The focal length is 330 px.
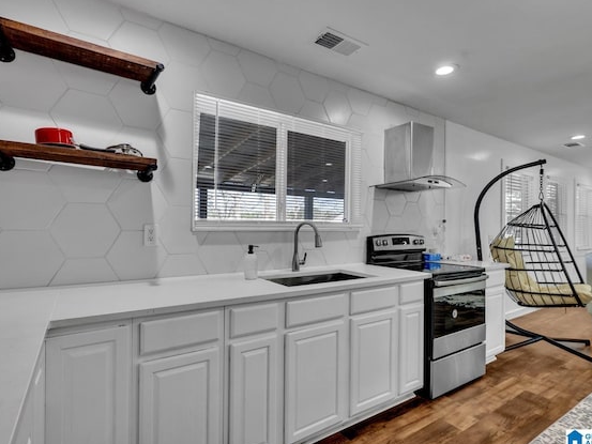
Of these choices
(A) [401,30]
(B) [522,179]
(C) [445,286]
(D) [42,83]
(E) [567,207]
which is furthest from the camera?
(E) [567,207]

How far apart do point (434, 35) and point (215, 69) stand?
4.70ft

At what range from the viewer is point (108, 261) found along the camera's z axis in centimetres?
180

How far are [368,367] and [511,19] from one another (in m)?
2.27

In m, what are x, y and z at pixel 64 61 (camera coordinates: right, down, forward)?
(-1.19, -0.82, 1.68)

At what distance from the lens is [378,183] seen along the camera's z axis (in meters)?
3.12

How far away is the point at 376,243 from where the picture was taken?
2.98 m

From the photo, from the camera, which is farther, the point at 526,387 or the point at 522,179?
the point at 522,179

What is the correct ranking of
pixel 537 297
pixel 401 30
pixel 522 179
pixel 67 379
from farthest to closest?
pixel 522 179 > pixel 537 297 > pixel 401 30 > pixel 67 379

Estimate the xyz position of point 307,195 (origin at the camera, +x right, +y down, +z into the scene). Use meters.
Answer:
(0.09, -0.21, 2.66)

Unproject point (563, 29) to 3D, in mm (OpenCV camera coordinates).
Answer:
(1634, -1178, 2114)

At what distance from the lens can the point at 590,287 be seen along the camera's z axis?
384cm

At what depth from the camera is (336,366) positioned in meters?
1.98

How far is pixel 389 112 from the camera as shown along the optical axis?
3.24 metres

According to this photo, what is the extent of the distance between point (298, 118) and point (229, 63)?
64 cm

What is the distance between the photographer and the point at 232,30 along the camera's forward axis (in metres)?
2.11

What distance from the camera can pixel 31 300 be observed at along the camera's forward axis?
1.40 m

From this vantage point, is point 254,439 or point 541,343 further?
point 541,343

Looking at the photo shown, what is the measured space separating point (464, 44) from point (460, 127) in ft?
6.20

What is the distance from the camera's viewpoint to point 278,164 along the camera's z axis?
250cm

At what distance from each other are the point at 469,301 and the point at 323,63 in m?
2.18

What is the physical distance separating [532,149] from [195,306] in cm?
561

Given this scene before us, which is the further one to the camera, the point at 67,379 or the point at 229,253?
the point at 229,253
